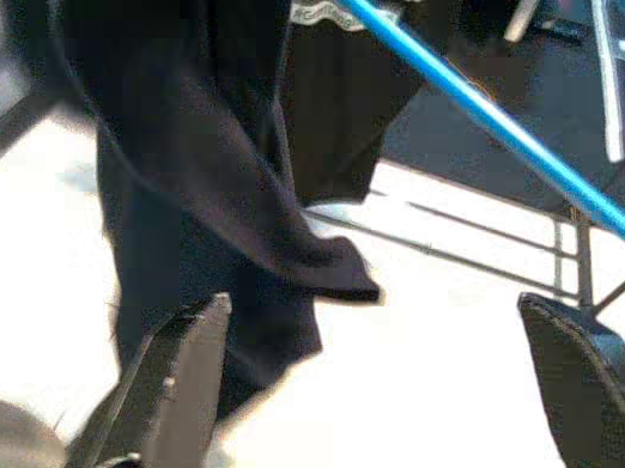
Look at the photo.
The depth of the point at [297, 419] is 884 mm.
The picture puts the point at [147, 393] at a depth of 76 mm.
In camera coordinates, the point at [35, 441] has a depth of 484 mm.
